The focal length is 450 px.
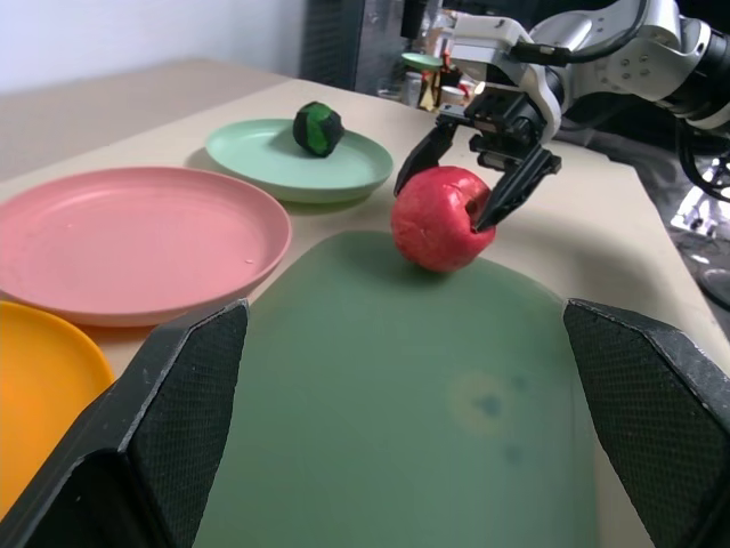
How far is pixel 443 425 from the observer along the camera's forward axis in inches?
9.24

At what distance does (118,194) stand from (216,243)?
0.102 metres

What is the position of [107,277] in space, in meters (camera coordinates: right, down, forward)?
(-0.166, 0.002, 0.285)

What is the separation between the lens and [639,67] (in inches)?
12.39

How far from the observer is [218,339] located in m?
0.084

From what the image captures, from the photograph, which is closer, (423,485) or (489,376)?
(423,485)

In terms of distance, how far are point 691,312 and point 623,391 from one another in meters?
0.372

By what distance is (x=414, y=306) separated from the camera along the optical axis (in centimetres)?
31.3

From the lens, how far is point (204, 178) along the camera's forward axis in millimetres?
381

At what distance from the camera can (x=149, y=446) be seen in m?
0.060

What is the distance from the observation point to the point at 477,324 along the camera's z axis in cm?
30.6

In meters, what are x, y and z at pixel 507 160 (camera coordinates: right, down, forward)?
(0.110, -0.090, 0.350)

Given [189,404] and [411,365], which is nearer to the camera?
[189,404]

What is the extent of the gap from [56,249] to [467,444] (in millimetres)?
289

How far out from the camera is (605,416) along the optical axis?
8.5 cm

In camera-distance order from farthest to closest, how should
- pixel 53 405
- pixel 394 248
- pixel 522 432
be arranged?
pixel 394 248 → pixel 522 432 → pixel 53 405

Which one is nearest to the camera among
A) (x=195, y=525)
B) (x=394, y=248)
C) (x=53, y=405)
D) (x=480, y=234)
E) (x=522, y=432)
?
(x=195, y=525)

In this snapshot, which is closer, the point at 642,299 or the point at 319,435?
the point at 319,435

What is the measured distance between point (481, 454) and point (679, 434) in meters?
0.172

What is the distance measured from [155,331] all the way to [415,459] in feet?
0.561

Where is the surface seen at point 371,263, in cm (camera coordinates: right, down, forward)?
(0.4, -1.0, 35.0)

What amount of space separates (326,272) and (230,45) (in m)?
0.825

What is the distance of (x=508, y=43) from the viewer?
291 mm
